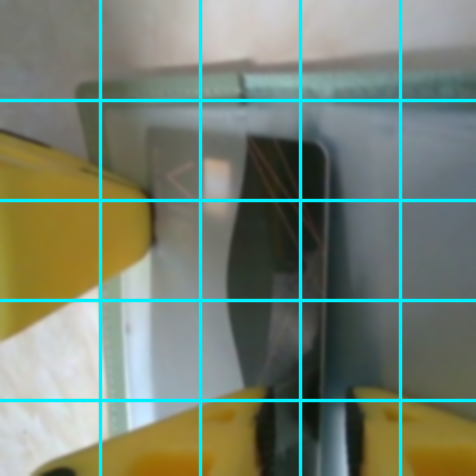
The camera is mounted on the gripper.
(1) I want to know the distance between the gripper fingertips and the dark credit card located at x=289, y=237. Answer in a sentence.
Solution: The distance from the fingertips to the dark credit card located at x=289, y=237 is 3 centimetres.
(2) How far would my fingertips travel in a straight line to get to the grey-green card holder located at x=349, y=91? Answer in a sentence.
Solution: Measured at the fingertips, my distance to the grey-green card holder located at x=349, y=91 is 6 centimetres.
